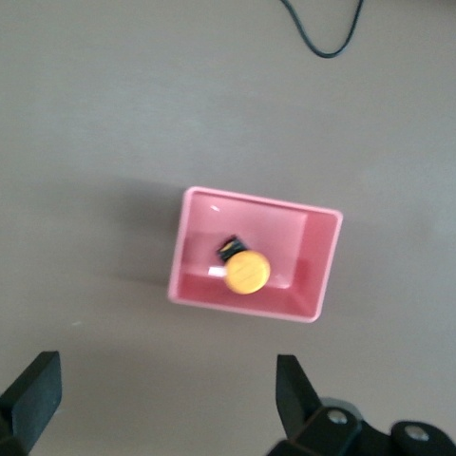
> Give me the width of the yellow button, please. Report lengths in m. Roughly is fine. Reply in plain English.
Probably around 0.04 meters.
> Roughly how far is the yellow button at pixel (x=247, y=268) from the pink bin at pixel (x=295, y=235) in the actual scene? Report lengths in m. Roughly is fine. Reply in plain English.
About 0.11 meters apart.
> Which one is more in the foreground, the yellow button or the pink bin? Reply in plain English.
Looks like the yellow button.
